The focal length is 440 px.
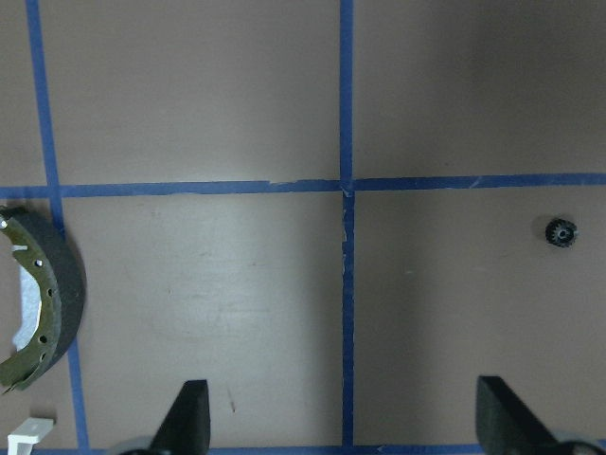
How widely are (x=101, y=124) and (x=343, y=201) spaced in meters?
0.202

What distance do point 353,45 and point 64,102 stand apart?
23.1 centimetres

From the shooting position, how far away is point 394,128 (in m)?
0.348

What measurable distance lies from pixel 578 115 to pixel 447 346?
0.707 feet

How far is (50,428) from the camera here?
39.1 centimetres

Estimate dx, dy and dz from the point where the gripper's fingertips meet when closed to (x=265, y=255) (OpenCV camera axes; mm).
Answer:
(-46, -36, 208)

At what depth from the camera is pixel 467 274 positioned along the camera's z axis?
14.56 inches

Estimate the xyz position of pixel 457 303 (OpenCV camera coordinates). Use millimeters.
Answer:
(130, 64, 375)

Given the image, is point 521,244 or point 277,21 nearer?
point 277,21

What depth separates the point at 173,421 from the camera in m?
0.118

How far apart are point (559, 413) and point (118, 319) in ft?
1.309

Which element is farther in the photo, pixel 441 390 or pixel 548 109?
pixel 441 390

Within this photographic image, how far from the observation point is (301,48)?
1.107 ft

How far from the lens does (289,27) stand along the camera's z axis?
33.5 centimetres

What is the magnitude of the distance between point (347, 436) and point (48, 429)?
0.876 feet

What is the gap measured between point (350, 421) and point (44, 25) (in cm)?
41.3

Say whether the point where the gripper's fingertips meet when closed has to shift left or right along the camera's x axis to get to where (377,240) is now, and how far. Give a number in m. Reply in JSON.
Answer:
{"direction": "right", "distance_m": 0.047}

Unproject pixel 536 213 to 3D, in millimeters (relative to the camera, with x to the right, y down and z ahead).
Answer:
(189, -13, 360)

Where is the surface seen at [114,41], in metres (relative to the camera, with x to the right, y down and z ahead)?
(-0.147, -0.145, 0.338)

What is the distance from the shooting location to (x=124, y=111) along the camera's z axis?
0.347 metres

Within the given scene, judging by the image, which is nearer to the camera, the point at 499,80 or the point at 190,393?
the point at 190,393

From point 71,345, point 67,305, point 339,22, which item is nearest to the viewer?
point 339,22

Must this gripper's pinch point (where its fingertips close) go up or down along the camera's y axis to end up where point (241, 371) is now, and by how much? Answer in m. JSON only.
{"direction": "down", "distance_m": 0.068}

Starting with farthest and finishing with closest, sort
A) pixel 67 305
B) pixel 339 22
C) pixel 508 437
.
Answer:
pixel 67 305
pixel 339 22
pixel 508 437

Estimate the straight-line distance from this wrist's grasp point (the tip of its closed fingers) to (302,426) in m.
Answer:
0.266

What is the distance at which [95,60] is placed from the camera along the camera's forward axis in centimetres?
34.0

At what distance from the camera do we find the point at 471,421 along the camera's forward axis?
1.295ft
